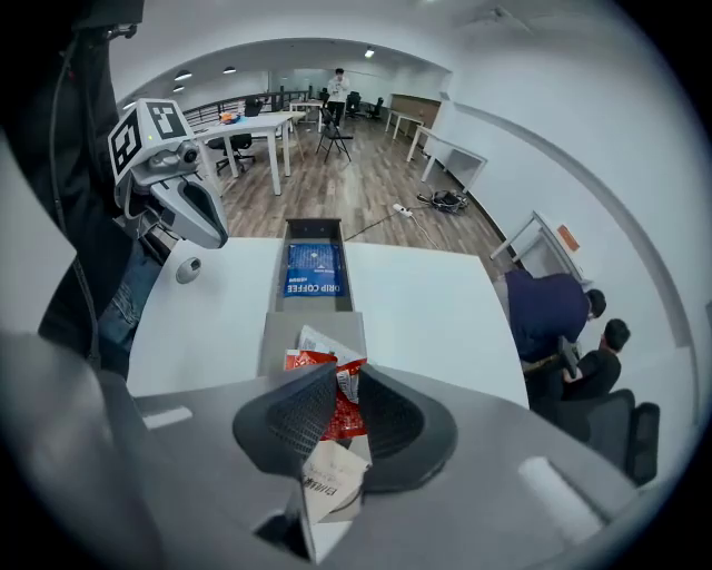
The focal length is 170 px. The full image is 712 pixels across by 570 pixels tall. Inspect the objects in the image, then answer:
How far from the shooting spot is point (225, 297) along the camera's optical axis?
10.19 inches

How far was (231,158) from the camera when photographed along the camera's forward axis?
162.7 centimetres

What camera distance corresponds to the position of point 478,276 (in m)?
0.377

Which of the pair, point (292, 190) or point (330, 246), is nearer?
point (330, 246)

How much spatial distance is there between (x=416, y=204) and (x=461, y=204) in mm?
718

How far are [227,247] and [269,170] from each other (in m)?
2.455

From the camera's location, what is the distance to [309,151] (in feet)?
8.455

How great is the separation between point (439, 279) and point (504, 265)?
2197 millimetres

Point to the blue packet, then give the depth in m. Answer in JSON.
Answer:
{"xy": [313, 272], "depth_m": 0.289}

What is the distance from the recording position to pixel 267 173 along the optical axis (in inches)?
78.30

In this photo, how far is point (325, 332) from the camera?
0.622 ft

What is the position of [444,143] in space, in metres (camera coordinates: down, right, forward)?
(-2.012, 1.360, 1.865)

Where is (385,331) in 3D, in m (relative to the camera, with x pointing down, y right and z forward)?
(0.086, 0.057, 0.273)

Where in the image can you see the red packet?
(349, 419)

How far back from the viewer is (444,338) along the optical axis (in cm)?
27.7

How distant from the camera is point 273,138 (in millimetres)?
1171

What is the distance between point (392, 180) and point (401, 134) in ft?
14.875

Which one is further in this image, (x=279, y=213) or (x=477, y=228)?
(x=477, y=228)

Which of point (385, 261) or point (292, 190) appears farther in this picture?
point (292, 190)
